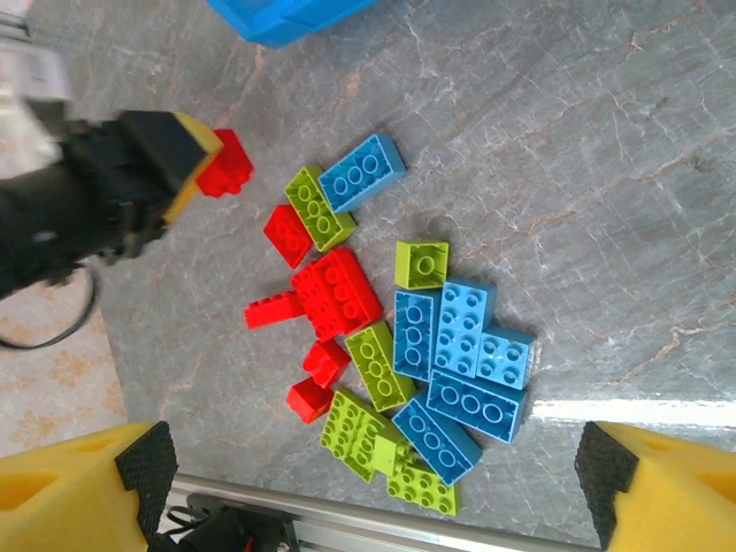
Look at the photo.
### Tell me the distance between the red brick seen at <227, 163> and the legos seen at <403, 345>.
19.0 centimeters

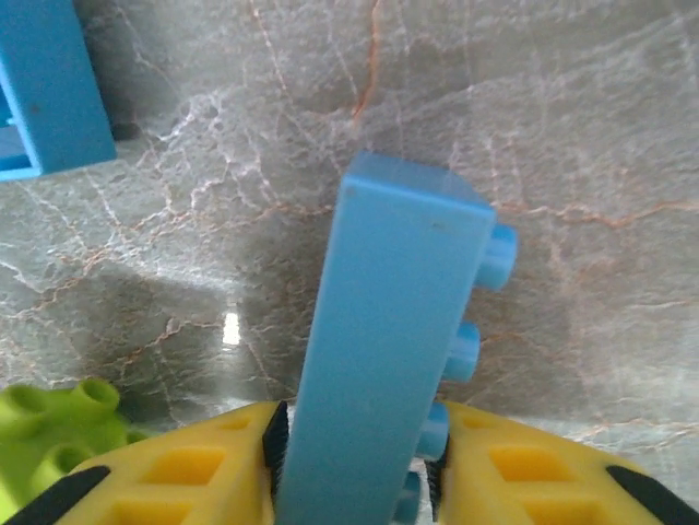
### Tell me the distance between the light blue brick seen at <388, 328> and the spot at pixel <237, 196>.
4.3 centimeters

